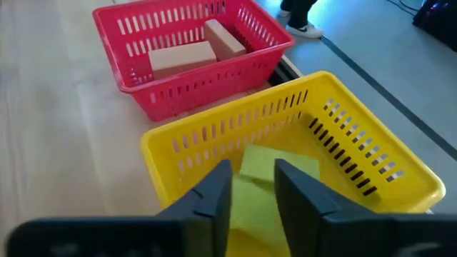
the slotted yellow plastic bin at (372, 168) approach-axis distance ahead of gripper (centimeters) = 5.4
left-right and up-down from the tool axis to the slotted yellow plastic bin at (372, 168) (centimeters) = 9.3 right, 3.1 down
